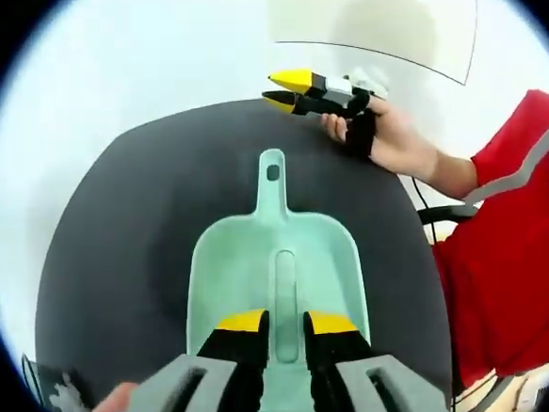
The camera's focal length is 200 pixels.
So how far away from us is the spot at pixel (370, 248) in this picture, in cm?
17.8 cm
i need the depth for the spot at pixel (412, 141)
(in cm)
21.8 cm
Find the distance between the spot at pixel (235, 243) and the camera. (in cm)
17.1 cm
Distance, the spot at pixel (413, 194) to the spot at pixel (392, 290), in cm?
71.5 cm
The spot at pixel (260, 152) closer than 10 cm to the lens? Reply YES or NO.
NO
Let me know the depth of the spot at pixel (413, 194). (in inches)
26.6 in
